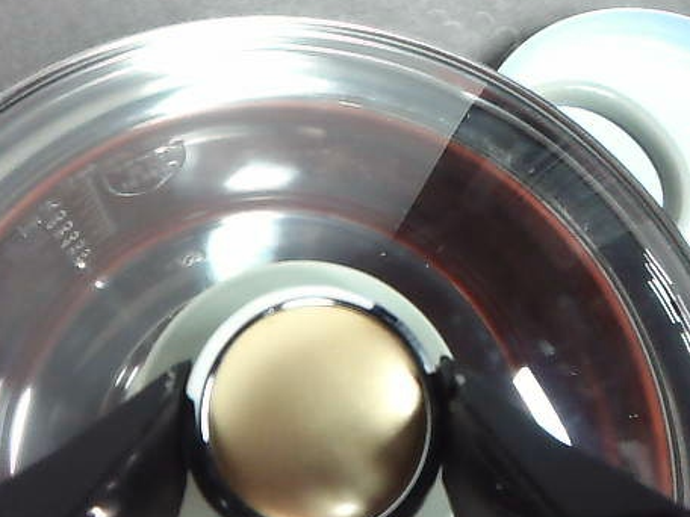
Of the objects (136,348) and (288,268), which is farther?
(136,348)

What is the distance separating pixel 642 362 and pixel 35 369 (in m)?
0.175

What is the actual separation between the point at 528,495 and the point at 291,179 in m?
0.148

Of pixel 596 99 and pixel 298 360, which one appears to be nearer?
pixel 298 360

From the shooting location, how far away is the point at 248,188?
0.215 meters

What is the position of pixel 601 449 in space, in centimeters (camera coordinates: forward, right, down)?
(20.6, 7.4, 5.6)

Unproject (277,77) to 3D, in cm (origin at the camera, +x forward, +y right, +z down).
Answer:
(20.5, -2.0, -5.4)

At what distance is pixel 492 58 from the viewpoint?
385 mm

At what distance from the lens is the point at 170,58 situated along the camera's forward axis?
0.197m

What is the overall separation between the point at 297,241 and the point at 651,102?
263 millimetres

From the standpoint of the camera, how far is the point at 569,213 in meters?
0.207

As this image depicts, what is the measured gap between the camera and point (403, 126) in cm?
21.2

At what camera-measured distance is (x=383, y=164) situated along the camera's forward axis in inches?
8.55

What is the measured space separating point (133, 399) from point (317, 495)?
0.033 meters

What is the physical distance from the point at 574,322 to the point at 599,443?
0.036m

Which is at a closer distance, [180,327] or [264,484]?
[264,484]

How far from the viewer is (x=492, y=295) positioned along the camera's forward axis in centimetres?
22.0

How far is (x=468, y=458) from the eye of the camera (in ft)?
0.340

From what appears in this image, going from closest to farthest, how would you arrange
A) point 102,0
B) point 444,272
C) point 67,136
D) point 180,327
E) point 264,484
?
point 264,484
point 180,327
point 67,136
point 444,272
point 102,0

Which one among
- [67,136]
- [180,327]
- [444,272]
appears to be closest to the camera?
[180,327]

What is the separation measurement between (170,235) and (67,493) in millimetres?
136

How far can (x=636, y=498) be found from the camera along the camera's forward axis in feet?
0.273

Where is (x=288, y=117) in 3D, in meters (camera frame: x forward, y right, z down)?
(0.209, -0.017, -0.043)
